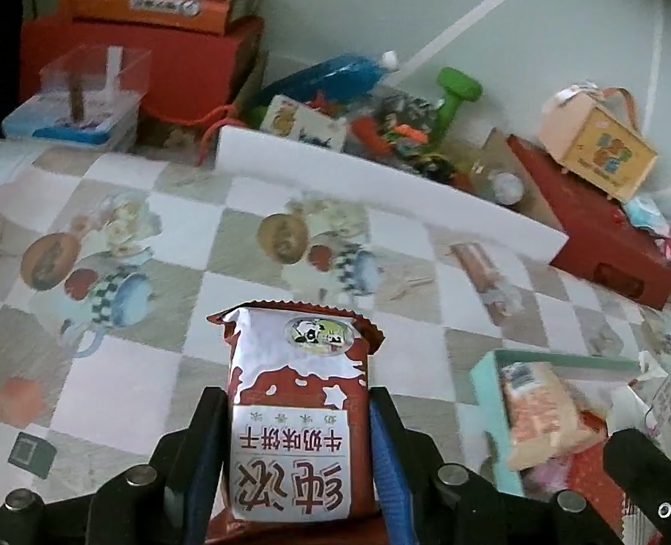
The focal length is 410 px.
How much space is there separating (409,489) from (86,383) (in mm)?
190

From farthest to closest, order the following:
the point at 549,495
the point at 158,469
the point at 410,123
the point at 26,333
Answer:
the point at 410,123 > the point at 549,495 > the point at 26,333 > the point at 158,469

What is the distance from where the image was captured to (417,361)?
11.22 inches

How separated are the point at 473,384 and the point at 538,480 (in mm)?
91

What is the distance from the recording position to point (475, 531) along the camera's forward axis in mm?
64

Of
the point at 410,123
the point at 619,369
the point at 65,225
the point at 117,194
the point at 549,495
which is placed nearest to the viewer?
the point at 549,495

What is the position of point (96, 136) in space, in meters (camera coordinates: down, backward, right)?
(-0.142, -0.351, -0.238)

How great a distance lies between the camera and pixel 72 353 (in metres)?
0.199

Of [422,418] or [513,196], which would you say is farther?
[513,196]

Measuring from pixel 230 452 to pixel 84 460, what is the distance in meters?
0.126

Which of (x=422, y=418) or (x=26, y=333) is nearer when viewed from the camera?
(x=26, y=333)

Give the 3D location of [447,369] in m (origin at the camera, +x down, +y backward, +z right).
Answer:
(0.070, -0.289, 0.083)

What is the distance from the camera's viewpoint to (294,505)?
9.3cm

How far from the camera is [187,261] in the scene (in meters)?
0.272

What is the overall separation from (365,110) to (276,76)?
0.532 ft

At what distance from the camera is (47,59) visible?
1.247ft

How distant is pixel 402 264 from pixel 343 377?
0.238 meters

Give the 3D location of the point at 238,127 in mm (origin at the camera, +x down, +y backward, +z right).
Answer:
(-138, -366, -90)

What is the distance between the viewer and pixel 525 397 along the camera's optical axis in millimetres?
229

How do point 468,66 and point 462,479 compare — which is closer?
point 462,479

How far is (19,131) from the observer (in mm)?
330

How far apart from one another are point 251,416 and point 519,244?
0.423 metres

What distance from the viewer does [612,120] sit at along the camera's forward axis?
53.8 centimetres
